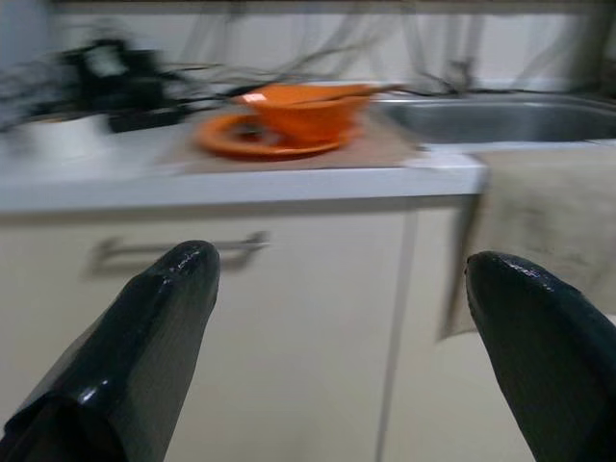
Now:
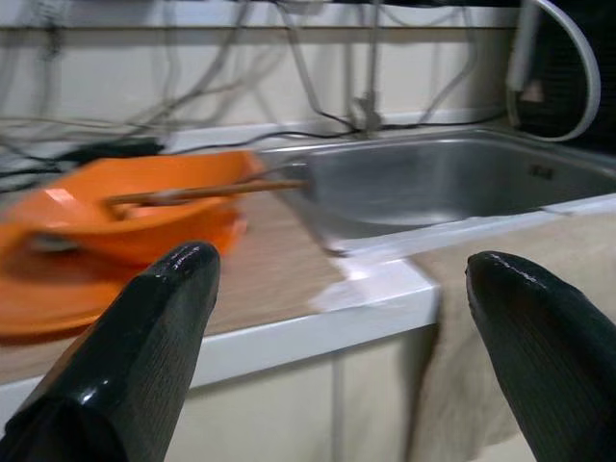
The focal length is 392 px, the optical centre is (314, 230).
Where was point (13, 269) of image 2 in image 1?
[226, 138]
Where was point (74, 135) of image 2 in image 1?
[235, 79]
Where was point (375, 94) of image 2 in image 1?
[474, 59]
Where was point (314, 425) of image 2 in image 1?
[390, 258]
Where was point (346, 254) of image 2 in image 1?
[426, 149]
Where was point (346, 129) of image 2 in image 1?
[444, 90]
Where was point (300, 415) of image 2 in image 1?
[383, 247]
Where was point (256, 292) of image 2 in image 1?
[367, 158]
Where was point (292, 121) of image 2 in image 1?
[398, 80]
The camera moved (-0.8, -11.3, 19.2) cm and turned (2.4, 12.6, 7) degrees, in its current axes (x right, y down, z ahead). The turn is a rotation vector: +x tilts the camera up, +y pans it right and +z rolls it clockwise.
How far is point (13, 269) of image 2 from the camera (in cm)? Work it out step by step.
Match in image 1: (226, 138)
Lens distortion: small
Corrected for the turn = (226, 138) rotated by (-2.4, -12.6, -7) degrees = (120, 166)
Parallax in x = 120 − 13 = 107 px
Pixels from centre = 120 − 314 = -194 px
Depth = (focal length × move right − pixels from centre × move ahead) ÷ parallax = (392 × (-0.8) − (-194) × 19.2) ÷ 107 = (-313.6 − (-3724.8)) ÷ 107 = 3411.2 ÷ 107 = 31.9 cm
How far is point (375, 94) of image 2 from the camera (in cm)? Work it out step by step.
Match in image 1: (474, 59)
Lens distortion: small
Corrected for the turn = (474, 59) rotated by (-2.4, -12.6, -7) degrees = (360, 75)
Parallax in y = 75 − 94 = -19 px
Pixels from centre = 75 − 230 = -155 px
Depth = (focal length × move down − pixels from centre × move ahead) ÷ parallax = (392 × (-11.3) − (-155) × 19.2) ÷ (-19) = (-4429.6 − (-2976)) ÷ (-19) = -1453.6 ÷ (-19) = 76.5 cm
